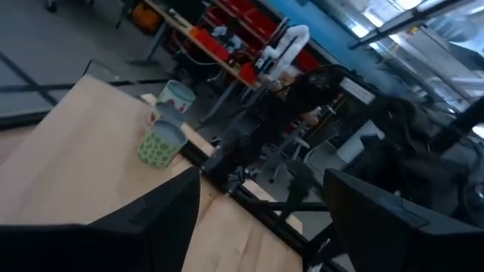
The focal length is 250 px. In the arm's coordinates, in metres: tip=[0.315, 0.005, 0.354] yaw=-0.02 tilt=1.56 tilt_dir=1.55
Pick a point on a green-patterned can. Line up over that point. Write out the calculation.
Green-patterned can: pixel (163, 140)
Where the gripper would land: below the image
Offset right in the image ≈ -0.053 m
Offset up in the image ≈ 0.265 m
Image right, in the arm's axes = (cos(yaw), sin(yaw)) = (cos(-0.02), sin(-0.02)) = (1.000, -0.020)
Image up, in the arm's axes = (-sin(yaw), cos(yaw)) = (0.020, 1.000)
Move = offset right · image right + offset up · image up = -0.053 · (1.000, -0.020) + 0.265 · (0.020, 1.000) = (-0.048, 0.266) m
New position = tip + move = (0.315, 0.005) + (-0.048, 0.266) = (0.267, 0.271) m
Length of the move = √((-0.048)² + 0.266²) = 0.270 m
Lined up already (within 0.02 m)? 0.270 ≥ 0.02, so no
